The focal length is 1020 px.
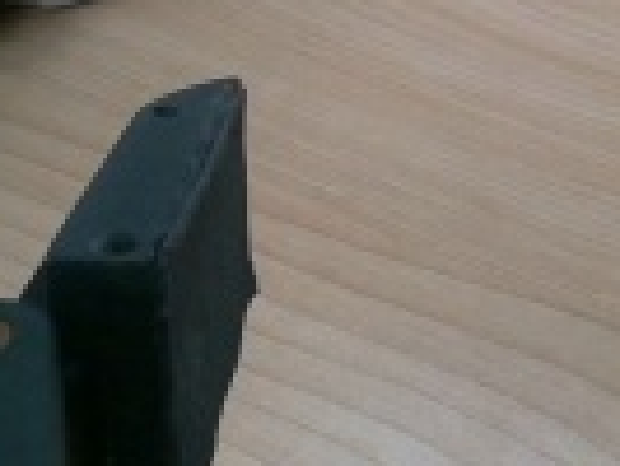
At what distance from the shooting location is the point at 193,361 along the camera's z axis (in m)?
0.082

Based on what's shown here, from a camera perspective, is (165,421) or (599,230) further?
(599,230)

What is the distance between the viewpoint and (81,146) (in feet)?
0.947

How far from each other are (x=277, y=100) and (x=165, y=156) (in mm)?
200

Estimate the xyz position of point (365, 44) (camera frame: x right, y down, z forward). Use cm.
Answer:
(1.7, -5.6, 29.4)

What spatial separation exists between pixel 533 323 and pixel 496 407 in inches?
0.87

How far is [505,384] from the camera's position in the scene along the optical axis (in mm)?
219

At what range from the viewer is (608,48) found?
27.5 cm

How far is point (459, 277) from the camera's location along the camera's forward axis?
238mm

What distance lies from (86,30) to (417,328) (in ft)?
0.512

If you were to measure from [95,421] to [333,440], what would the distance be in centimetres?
14.6

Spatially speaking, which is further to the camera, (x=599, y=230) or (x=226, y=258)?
(x=599, y=230)

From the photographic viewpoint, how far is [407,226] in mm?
250

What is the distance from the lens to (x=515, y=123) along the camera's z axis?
0.264m

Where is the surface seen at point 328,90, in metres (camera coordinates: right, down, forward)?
(0.006, -0.040, 0.284)

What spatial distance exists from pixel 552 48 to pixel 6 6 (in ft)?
0.590

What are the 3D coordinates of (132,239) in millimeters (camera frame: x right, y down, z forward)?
(-13, 0, 76)

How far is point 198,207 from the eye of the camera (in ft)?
0.271

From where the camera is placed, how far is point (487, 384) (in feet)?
0.723
